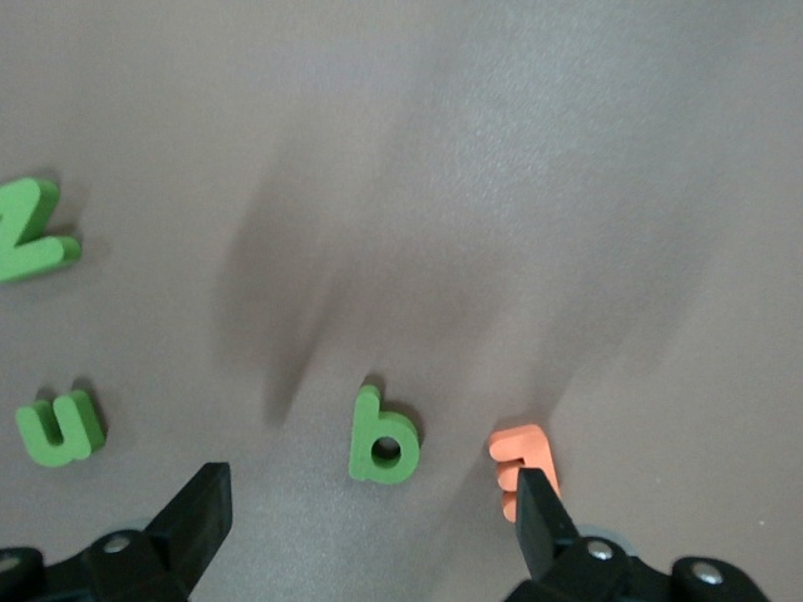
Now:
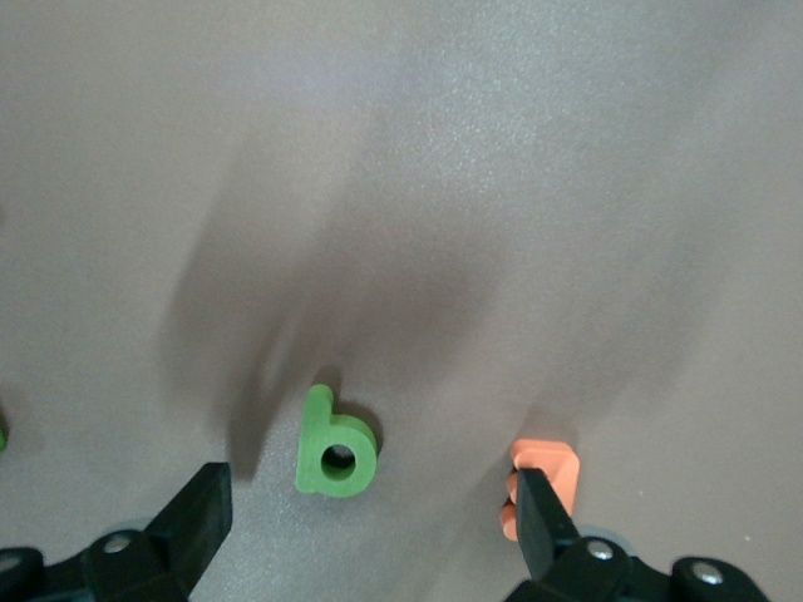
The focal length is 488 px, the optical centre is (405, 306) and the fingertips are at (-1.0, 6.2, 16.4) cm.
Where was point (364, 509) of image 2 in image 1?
[408, 497]
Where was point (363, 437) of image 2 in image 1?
[407, 430]
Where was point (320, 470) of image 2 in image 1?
[370, 460]
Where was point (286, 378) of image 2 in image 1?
[331, 369]
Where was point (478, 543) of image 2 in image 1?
[486, 527]
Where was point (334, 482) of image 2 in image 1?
[382, 470]
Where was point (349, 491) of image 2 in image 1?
[395, 478]
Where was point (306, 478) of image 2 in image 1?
[358, 467]
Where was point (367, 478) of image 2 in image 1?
[410, 468]
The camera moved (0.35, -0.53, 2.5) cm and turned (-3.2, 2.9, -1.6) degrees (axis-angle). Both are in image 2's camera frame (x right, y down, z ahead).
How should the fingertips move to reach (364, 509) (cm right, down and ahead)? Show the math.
Same point in image 1: (408, 497)
Lens distortion: small
Without the rotation = (408, 497) rotated by (3.2, -2.9, 1.6) degrees = (379, 466)
Parallax in y = 466 - 509 = -43 px
Pixels from centre = 466 - 306 = 160 px
Depth = (focal length * move down - pixels from centre * move ahead) / parallax = (488 * (-0.53) - 160 * 2.5) / (-43) = (-258.64 - 400) / (-43) = -658.64 / (-43) = 15.3 cm
Right of the camera = (x - centre x) * depth / focal length = (364 - 405) * 15.3 / 488 = -1.3 cm
Down from the camera = (y - centre y) * depth / focal length = (509 - 306) * 15.3 / 488 = 6.4 cm
Offset = (right, down, depth) - fingertips = (-1.3, 6.4, 15.3) - (-1.0, 6.2, 16.4) = (-0.3, 0.2, -1.1) cm
Between the fingers? yes
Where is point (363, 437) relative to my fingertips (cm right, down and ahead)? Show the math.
Same point in image 1: (407, 430)
Lens distortion: small
Without the rotation = (407, 430) rotated by (3.2, -2.9, 1.6) degrees = (379, 401)
Parallax in y = 401 - 437 = -36 px
Pixels from centre = 401 - 306 = 95 px
Depth = (focal length * move down - pixels from centre * move ahead) / parallax = (488 * (-0.53) - 95 * 2.5) / (-36) = (-258.64 - 237.5) / (-36) = -496.14 / (-36) = 13.8 cm
Right of the camera = (x - centre x) * depth / focal length = (363 - 405) * 13.8 / 488 = -1.2 cm
Down from the camera = (y - centre y) * depth / focal length = (437 - 306) * 13.8 / 488 = 3.7 cm
Offset = (right, down, depth) - fingertips = (-1.2, 3.7, 13.8) - (-1.0, 6.2, 16.4) = (-0.2, -2.5, -2.6) cm
Between the fingers? no
